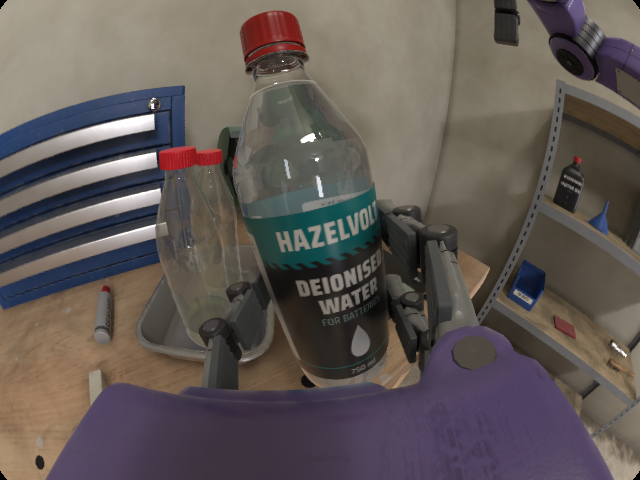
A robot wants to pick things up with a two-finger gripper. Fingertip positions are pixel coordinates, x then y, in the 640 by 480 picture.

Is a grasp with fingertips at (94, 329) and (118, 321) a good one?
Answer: Yes

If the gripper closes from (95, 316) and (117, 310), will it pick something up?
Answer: Yes

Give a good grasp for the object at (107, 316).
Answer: [[92, 317], [121, 310]]

